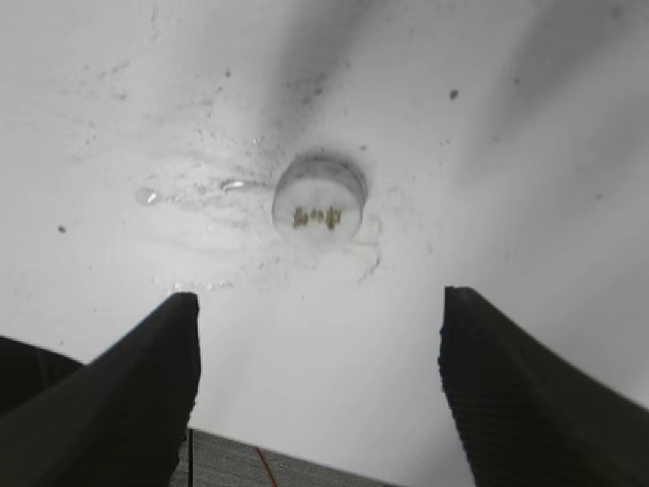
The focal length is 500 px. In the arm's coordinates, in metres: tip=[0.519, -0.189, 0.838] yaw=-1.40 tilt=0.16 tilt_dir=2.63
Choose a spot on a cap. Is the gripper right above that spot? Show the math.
Cap: pixel (318, 200)
Spot straight below the gripper: (333, 229)
Gap right in the picture ≈ -0.004 m
Gap up in the picture ≈ 0.010 m
Picture right, in the arm's axes = (cos(yaw), sin(yaw)) = (cos(-1.40), sin(-1.40)) = (0.170, -0.985)
Picture up, in the arm's axes = (-sin(yaw), cos(yaw)) = (0.985, 0.170)
Move = gap right · picture right + gap up · picture up = -0.004 · (0.170, -0.985) + 0.010 · (0.985, 0.170) = (0.009, 0.006) m
Target = tip + move = (0.519, -0.189) + (0.009, 0.006) = (0.528, -0.183) m
Distance to move = √(0.009² + 0.006²) = 0.011 m
Lined up (within 0.02 m)? 0.011 < 0.02, so yes
